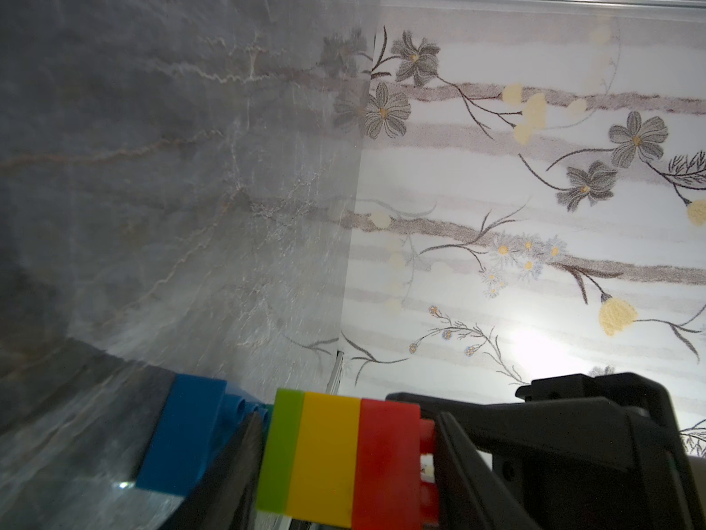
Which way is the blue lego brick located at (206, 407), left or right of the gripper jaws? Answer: Left.
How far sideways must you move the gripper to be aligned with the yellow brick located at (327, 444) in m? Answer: 0.005 m left.
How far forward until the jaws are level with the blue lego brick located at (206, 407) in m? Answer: Approx. 0.007 m.
